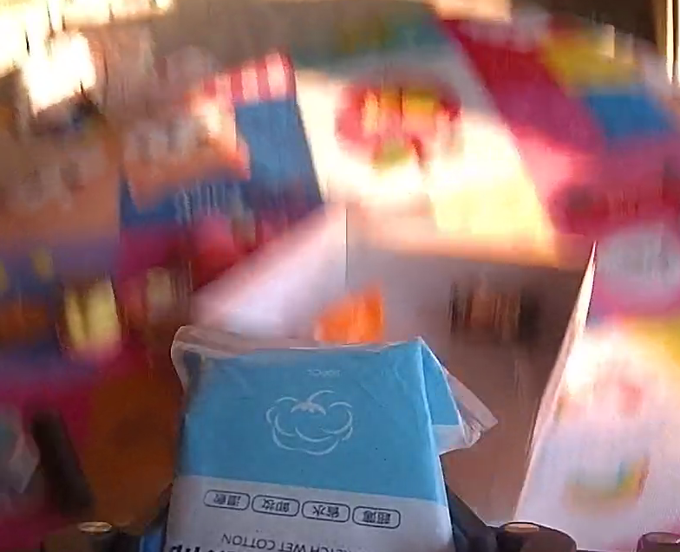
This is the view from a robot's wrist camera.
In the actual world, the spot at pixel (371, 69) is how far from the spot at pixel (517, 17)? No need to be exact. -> Around 24 cm
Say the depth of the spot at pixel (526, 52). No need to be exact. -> Around 70 cm
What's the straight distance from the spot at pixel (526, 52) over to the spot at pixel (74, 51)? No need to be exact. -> Around 100 cm
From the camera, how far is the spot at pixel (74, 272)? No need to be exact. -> Around 53 cm
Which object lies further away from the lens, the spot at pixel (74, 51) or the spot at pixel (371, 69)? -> The spot at pixel (74, 51)
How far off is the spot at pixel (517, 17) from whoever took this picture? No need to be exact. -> Around 78 cm
